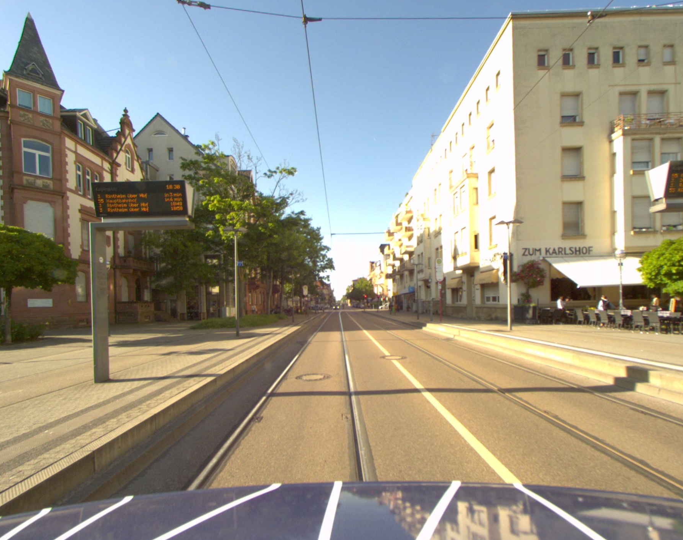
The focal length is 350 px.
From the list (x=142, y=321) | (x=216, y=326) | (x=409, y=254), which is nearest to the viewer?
(x=216, y=326)

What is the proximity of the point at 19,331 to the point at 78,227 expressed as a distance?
11.4 meters

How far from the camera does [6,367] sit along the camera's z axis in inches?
391

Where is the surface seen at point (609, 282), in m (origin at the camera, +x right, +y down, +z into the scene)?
(13.82, 0.72, 18.16)

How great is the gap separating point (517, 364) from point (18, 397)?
34.3ft

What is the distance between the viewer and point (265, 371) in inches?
336

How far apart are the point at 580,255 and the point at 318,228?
43.8 m

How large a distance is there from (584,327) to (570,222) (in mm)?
7196

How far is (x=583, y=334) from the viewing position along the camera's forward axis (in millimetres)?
13964

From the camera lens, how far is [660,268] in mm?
15283

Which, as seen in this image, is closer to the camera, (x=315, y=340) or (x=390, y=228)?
(x=315, y=340)

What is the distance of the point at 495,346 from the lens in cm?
1095

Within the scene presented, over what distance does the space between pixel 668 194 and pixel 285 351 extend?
34.0ft

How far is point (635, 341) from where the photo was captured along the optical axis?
11324 millimetres

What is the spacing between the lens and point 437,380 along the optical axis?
23.4 feet

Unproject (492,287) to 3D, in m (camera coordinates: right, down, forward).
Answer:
(10.92, 1.33, 25.37)

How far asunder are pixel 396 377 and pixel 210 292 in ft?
135

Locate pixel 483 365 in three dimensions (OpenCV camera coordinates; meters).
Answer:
(3.62, 2.46, 8.71)

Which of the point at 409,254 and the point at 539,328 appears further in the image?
the point at 409,254

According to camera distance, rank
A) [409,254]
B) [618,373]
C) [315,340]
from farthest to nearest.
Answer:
[409,254]
[315,340]
[618,373]

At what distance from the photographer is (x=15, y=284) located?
14.8 m

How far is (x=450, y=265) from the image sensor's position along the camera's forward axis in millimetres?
34128

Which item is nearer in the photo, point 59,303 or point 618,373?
point 618,373
